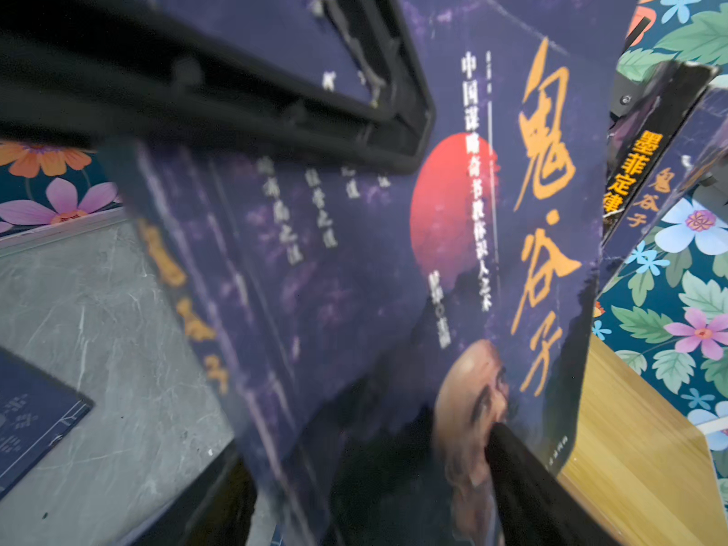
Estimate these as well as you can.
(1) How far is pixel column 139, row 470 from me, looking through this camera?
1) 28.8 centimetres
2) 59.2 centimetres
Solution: 1
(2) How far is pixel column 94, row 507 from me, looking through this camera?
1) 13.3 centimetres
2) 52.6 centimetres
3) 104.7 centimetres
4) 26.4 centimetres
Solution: 4
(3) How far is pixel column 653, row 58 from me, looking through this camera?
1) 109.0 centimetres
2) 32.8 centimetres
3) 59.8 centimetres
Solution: 2
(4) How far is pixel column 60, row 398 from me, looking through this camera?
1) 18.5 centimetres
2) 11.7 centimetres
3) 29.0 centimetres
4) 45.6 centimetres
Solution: 3
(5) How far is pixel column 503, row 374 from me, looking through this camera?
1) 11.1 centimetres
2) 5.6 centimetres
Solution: 1
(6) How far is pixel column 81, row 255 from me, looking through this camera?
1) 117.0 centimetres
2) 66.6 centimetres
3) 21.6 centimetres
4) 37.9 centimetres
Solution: 4
